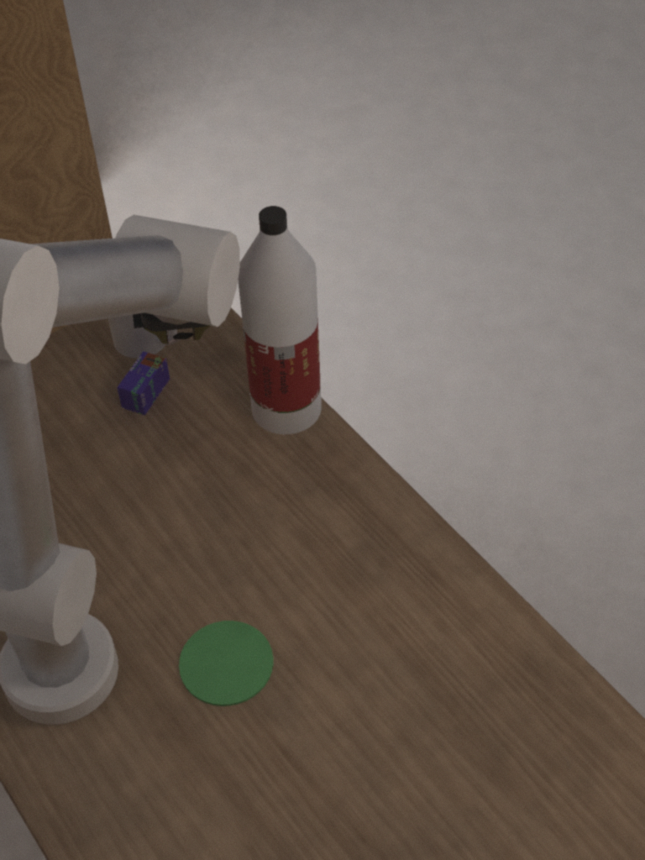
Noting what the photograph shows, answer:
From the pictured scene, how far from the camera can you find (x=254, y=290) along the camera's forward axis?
50.97 inches

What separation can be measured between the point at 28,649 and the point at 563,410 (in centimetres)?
141.3

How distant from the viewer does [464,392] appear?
2356mm

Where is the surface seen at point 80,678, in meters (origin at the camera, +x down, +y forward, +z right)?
(0.255, 1.220, -0.249)

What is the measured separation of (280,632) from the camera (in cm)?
128.8

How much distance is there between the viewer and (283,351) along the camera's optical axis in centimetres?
135.6

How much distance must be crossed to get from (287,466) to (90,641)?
1.079ft

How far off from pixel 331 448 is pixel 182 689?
0.360 m

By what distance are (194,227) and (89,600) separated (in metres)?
0.377

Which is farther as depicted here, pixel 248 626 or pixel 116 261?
pixel 248 626

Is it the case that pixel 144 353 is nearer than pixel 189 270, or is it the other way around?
pixel 189 270

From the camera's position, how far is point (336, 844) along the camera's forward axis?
1137 mm

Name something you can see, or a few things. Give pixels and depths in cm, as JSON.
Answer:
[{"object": "bottle", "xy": [280, 327], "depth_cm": 132.7}, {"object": "coaster", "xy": [226, 663], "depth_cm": 126.2}]

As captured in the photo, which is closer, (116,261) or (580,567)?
(116,261)

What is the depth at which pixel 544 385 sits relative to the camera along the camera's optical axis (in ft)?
7.750

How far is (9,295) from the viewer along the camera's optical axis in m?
0.876

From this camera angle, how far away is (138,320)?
1.304 meters

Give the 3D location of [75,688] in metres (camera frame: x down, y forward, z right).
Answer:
(0.264, 1.212, -0.253)
